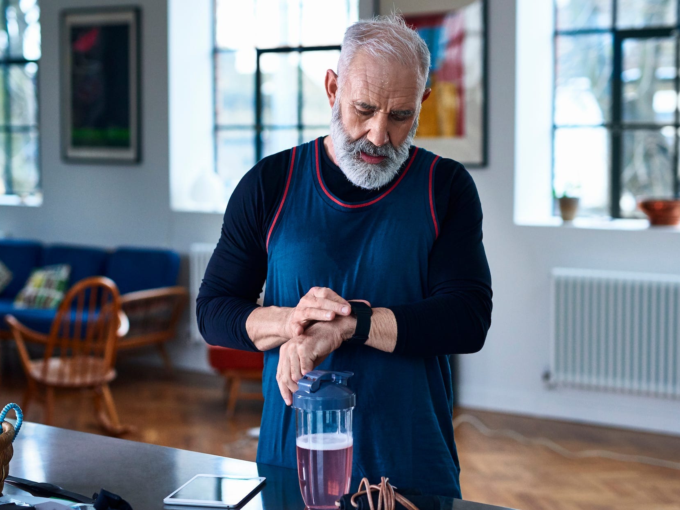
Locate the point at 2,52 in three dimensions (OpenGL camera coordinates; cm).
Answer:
(-277, 167, -726)

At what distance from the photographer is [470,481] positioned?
403 centimetres

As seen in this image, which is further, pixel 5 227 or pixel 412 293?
pixel 5 227

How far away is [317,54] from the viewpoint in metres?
6.05

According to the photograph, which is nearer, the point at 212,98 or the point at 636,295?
the point at 636,295

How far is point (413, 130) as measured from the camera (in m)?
1.74

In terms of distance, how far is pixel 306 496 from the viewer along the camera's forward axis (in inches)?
56.9

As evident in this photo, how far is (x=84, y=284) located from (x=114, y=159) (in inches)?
79.7

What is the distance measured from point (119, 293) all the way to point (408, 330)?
4.82m

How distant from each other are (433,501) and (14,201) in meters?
6.43

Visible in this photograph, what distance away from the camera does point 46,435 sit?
6.14 ft

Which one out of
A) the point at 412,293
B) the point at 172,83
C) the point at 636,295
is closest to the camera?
the point at 412,293

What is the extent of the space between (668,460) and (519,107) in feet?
6.77

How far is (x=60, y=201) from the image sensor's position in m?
6.72

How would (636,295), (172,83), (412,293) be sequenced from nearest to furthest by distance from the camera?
(412,293) → (636,295) → (172,83)

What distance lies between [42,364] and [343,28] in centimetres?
295

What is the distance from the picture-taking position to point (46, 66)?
6651mm

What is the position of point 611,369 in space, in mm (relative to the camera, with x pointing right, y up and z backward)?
(1465, -616, -4875)

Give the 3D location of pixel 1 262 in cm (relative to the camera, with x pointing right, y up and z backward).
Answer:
(-254, -6, -665)

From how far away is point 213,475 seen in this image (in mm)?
1597

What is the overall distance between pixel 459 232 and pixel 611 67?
3.90 m

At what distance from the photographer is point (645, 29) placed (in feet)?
16.7
